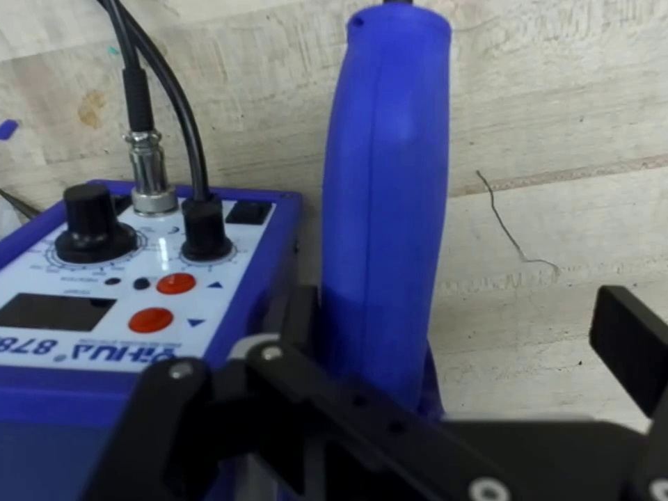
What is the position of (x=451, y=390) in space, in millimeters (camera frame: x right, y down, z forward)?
(67, 81, 289)

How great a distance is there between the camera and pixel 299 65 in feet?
0.711

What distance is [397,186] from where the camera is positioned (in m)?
0.140

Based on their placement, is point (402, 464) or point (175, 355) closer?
point (402, 464)

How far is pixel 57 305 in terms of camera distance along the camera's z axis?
15.7 centimetres

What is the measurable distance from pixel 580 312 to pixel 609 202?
0.061m

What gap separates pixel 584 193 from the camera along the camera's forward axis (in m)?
0.230

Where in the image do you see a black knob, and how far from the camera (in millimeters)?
(89, 227), 178 millimeters

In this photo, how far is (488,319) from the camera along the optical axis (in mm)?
266

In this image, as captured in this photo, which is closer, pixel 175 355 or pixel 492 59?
pixel 175 355

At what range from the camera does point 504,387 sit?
11.23 inches

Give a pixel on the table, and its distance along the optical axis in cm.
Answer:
(652, 223), 23.3 cm

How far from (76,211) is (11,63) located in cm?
10.0

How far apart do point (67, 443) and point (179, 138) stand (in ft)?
0.474

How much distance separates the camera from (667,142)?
0.708ft

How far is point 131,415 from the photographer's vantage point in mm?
95

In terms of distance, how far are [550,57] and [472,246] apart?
9.1 centimetres

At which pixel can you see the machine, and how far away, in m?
(94, 390), 0.125 m

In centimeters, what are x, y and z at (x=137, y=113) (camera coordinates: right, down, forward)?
(-7.4, -5.2, 19.9)

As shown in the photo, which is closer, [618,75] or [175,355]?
[175,355]

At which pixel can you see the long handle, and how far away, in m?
[383,202], 0.141 m
